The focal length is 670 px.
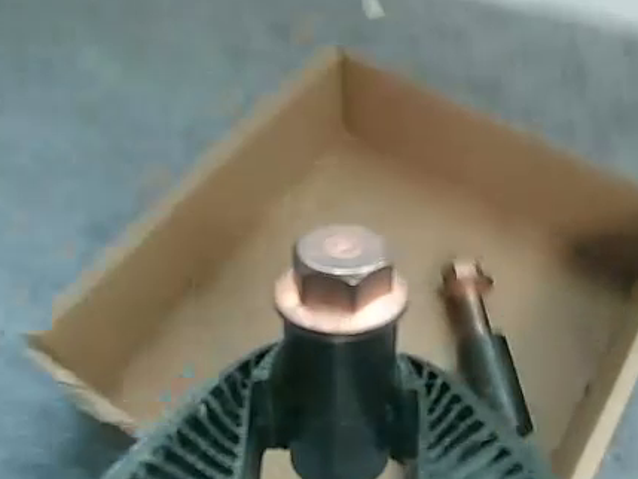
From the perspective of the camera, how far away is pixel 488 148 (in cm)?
25.6

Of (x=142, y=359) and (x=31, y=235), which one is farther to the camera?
(x=31, y=235)

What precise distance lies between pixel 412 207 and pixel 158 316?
4.47 inches

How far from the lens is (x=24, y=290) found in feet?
0.910

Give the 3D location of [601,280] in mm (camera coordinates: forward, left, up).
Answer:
(260, -113, -16)

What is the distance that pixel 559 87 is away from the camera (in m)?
0.324

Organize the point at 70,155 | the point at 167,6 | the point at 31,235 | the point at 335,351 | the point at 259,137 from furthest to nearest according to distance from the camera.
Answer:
the point at 167,6 → the point at 70,155 → the point at 31,235 → the point at 259,137 → the point at 335,351

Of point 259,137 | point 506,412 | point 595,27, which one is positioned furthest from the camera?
point 595,27

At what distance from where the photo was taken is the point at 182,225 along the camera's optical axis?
23.2cm

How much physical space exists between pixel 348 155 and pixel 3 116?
16.8 centimetres

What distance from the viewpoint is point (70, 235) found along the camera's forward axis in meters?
0.292

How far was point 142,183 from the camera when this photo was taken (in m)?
0.306

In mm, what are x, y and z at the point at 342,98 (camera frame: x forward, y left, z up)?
(280, -10, 59)

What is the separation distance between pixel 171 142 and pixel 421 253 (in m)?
0.130

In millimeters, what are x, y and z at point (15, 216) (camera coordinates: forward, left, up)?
(299, 128, 10)

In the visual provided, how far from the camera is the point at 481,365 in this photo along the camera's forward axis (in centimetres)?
22.7

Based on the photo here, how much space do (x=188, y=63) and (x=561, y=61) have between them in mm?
191

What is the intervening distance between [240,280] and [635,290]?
153 millimetres

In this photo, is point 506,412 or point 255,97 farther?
point 255,97

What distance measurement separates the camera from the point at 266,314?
10.30 inches

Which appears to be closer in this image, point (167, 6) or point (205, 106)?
point (205, 106)

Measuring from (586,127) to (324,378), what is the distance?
0.250 metres

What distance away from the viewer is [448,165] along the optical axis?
278mm
